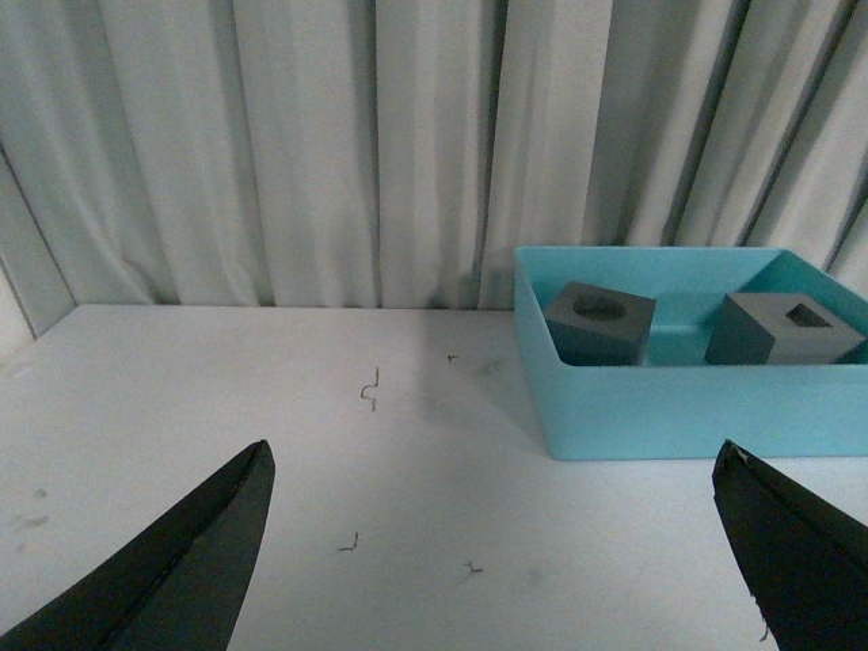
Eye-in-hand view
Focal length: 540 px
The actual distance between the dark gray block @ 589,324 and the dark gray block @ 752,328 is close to 16.2 centimeters.
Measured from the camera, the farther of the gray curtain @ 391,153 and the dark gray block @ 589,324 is the gray curtain.
